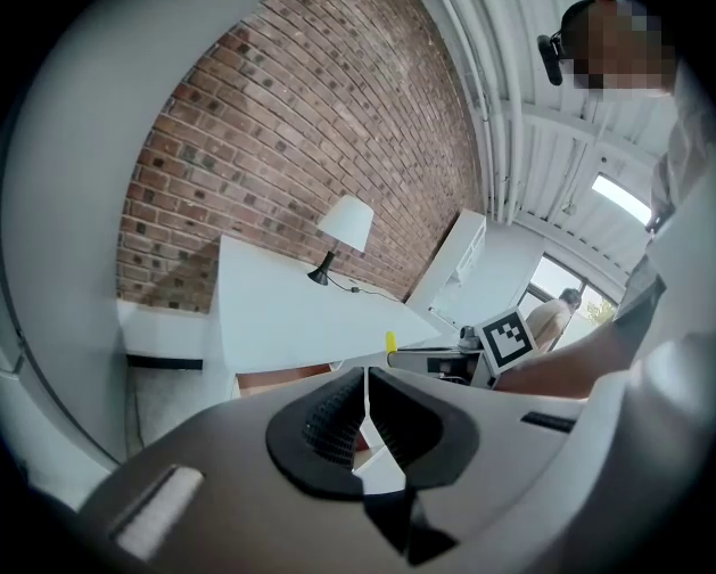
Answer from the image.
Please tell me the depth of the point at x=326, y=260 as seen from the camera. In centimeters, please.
71
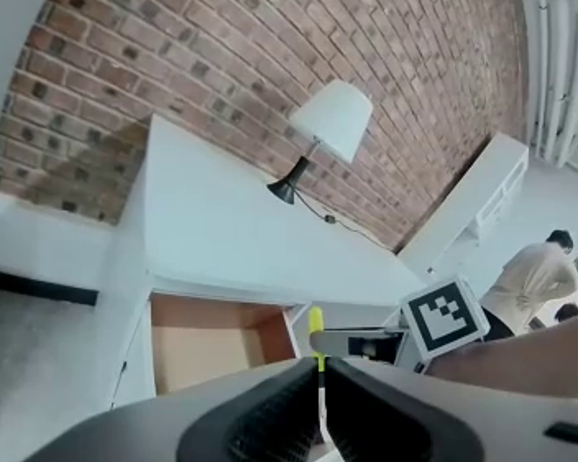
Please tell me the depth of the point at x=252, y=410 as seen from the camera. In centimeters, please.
6
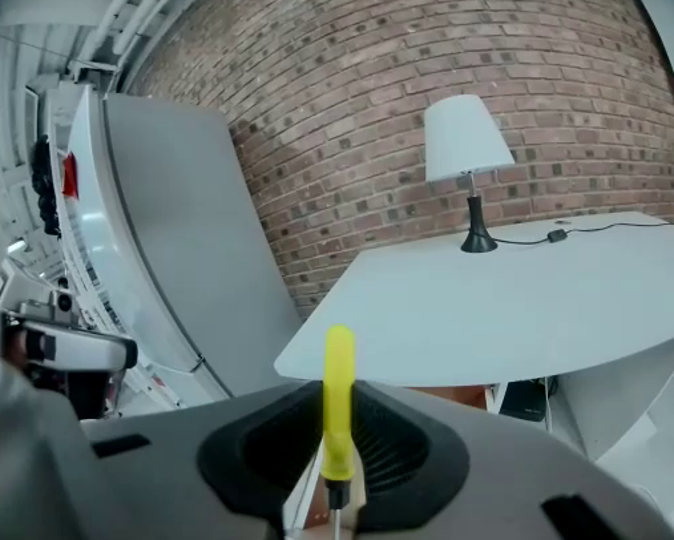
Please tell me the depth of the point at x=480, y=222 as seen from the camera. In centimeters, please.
44
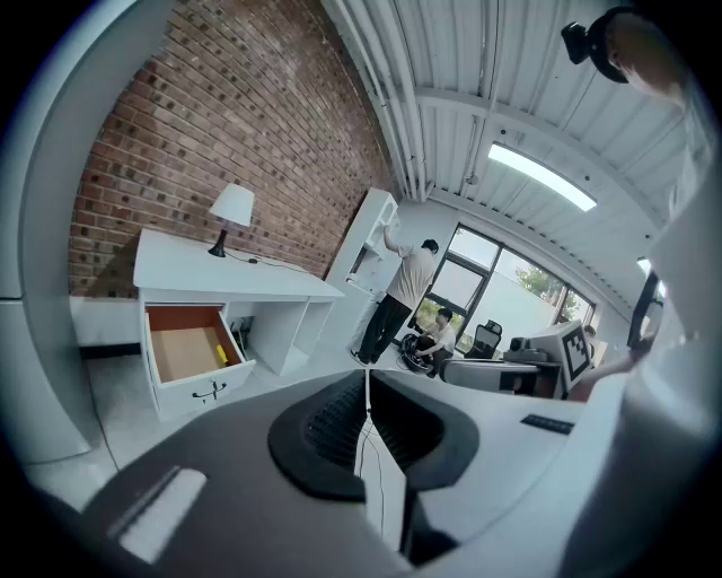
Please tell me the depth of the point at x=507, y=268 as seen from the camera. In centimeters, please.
276
